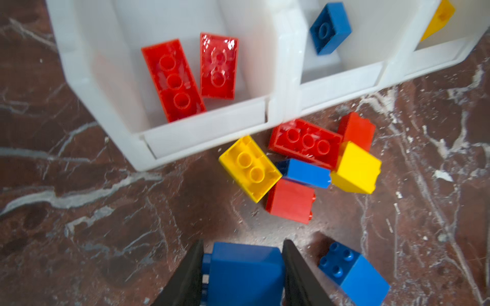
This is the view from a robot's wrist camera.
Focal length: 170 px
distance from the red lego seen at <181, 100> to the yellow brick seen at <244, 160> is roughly 2.8 in
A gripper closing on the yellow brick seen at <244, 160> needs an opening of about 1.3 in.
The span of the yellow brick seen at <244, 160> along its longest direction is 1.9 in.
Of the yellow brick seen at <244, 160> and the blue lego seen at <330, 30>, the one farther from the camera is the blue lego.
